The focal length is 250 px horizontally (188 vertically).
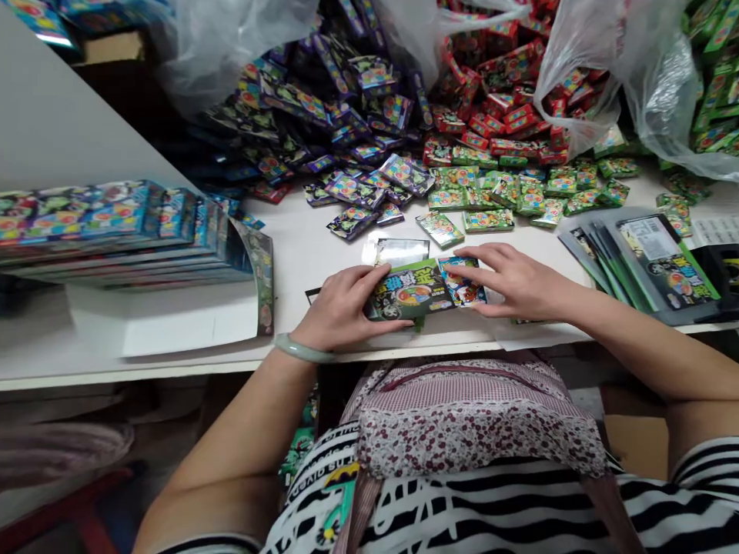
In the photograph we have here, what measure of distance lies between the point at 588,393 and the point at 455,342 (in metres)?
1.053

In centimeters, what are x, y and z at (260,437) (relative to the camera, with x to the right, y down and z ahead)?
(-9.6, 20.4, 28.5)

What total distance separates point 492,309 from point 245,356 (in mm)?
336

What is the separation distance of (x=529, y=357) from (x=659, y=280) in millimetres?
249

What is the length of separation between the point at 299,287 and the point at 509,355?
370mm

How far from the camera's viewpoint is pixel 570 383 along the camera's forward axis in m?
0.841

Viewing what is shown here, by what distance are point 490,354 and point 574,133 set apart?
46.1 centimetres

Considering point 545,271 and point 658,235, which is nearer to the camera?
point 545,271

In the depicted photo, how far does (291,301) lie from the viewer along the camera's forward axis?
43.3 centimetres

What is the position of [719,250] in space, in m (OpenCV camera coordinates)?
(0.486, -0.052, 0.211)

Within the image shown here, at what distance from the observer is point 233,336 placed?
1.409 feet

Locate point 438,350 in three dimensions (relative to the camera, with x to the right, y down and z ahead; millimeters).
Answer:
(93, 134, 329)

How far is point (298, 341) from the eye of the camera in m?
0.307

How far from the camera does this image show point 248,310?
0.444 metres

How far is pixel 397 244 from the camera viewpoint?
1.336ft

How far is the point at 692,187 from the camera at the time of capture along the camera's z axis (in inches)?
11.24

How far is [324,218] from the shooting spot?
0.462 metres

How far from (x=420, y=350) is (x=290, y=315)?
20.6cm

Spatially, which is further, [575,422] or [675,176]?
[675,176]

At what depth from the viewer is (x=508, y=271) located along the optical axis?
212 millimetres

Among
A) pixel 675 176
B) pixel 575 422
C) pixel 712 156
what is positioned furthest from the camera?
pixel 675 176

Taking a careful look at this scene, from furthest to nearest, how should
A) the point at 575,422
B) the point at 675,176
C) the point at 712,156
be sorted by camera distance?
the point at 675,176 > the point at 712,156 > the point at 575,422

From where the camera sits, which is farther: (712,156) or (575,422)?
(712,156)
